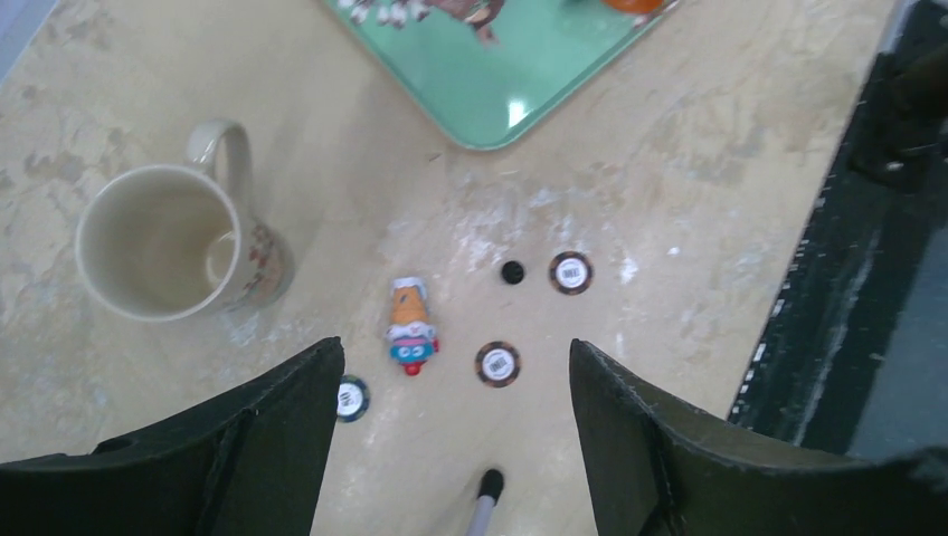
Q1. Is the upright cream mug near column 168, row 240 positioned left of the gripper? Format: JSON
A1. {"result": true}

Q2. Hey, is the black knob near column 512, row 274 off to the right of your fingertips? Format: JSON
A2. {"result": true}

